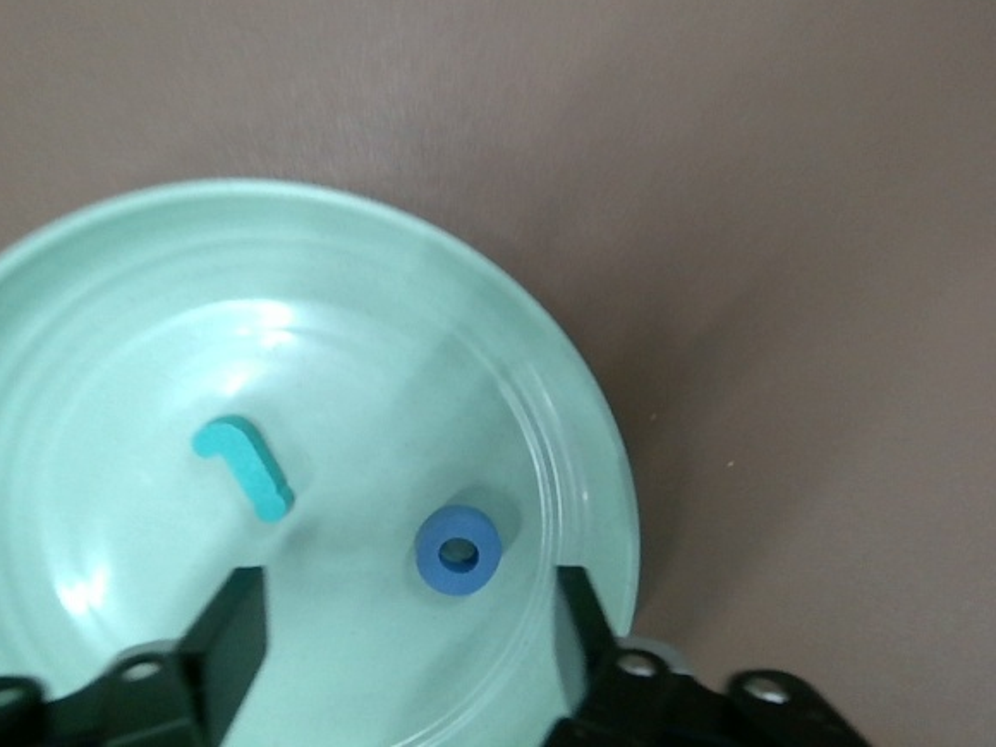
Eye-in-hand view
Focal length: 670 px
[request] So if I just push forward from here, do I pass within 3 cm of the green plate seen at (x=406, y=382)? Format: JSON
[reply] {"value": false}
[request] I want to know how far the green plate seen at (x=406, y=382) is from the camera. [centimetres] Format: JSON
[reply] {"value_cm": 18.5}
